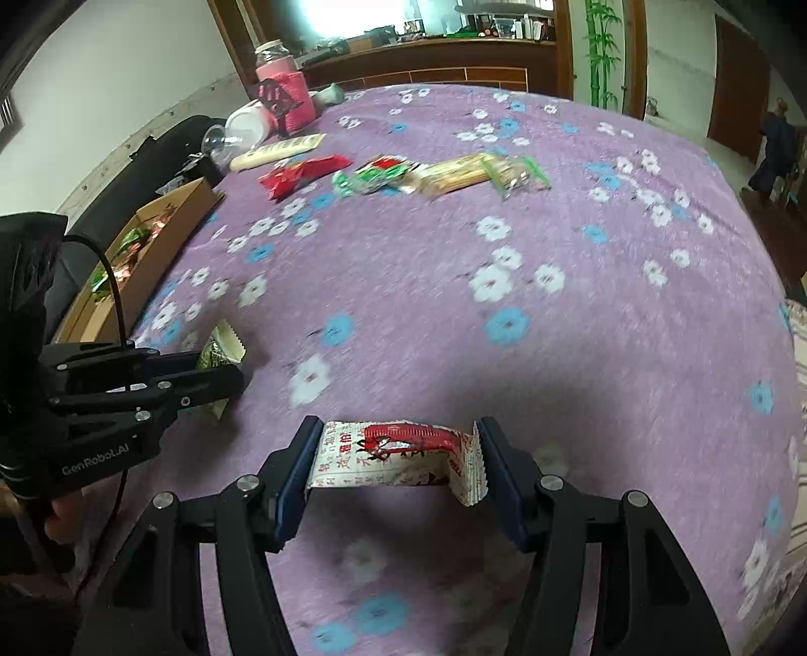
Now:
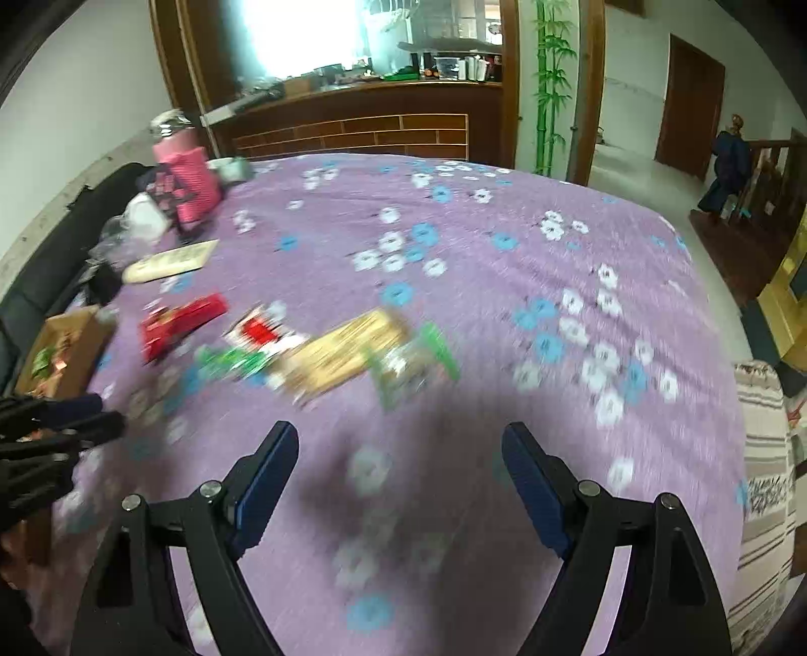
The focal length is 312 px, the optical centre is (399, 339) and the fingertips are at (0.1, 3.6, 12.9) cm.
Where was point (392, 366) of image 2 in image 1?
[506, 167]
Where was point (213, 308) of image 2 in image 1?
[337, 161]
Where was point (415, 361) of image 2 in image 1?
[522, 167]
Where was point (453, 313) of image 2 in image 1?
[539, 160]
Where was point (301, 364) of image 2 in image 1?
[431, 174]
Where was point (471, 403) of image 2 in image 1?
[562, 202]
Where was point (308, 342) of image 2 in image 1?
[433, 166]
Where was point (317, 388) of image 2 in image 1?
[446, 186]
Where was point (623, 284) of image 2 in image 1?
[664, 166]
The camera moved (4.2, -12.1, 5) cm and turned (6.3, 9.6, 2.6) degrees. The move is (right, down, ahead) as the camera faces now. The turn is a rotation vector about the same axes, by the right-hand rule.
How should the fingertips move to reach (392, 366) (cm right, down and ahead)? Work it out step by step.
Match in image 1: (506, 167)
Lens distortion: too large to triangulate
Estimated depth ≈ 18.4 cm
Right of the camera = (x − centre x) × depth / focal length = (392 − 399) × 18.4 / 312 = -0.4 cm
Down from the camera = (y − centre y) × depth / focal length = (366 − 339) × 18.4 / 312 = 1.6 cm
From the fingertips = (right, down, depth) − fingertips = (-0.4, 1.6, 18.4) − (0.1, 3.6, 12.9) = (-0.5, -2.0, 5.5) cm
Between the fingers? no
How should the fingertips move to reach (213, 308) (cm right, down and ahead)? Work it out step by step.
Match in image 1: (337, 161)
Lens distortion: too large to triangulate
Estimated depth ≈ 23.3 cm
Right of the camera ≈ -16.1 cm
Down from the camera ≈ -2.8 cm
From the fingertips = (right, down, depth) − fingertips = (-16.1, -2.8, 23.3) − (0.1, 3.6, 12.9) = (-16.2, -6.4, 10.4) cm
Between the fingers? no
